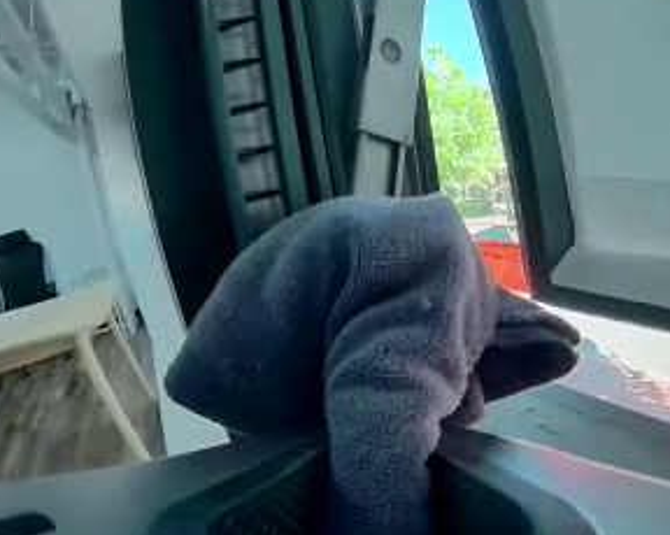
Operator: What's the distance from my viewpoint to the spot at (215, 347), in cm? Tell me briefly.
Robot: Close to 10.9 centimeters.
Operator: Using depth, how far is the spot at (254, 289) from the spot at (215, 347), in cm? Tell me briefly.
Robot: Around 2.3 centimeters.
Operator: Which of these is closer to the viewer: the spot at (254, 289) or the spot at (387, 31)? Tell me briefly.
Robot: The spot at (254, 289), by the look of it.
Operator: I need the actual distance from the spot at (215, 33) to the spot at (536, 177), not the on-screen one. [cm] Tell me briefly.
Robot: Looks like 17.5 centimeters.
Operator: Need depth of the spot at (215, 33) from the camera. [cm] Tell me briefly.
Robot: It's 10.7 centimeters away.
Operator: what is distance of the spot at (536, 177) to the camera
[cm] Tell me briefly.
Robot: It's about 17.7 centimeters away.
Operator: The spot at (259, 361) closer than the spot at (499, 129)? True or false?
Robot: true
